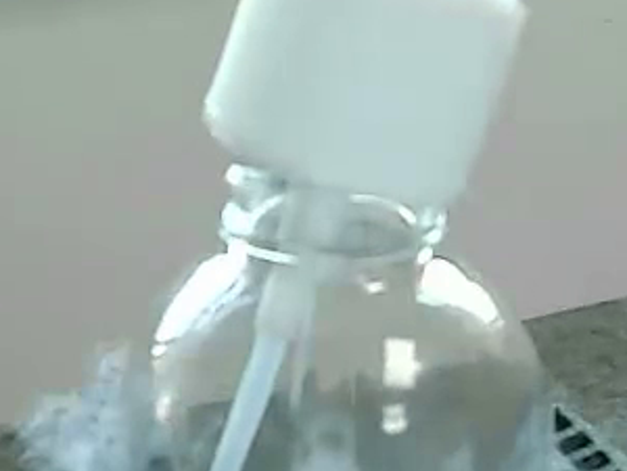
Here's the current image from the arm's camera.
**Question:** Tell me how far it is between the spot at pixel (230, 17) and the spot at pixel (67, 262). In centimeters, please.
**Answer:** 13.7

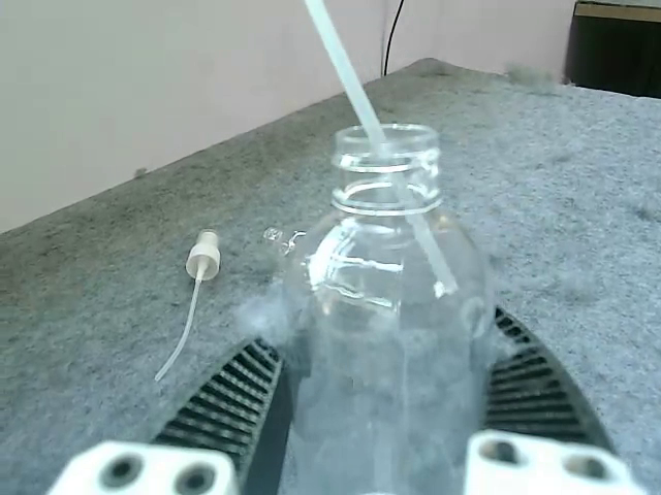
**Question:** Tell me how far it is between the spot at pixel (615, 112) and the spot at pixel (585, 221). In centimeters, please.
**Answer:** 23.2

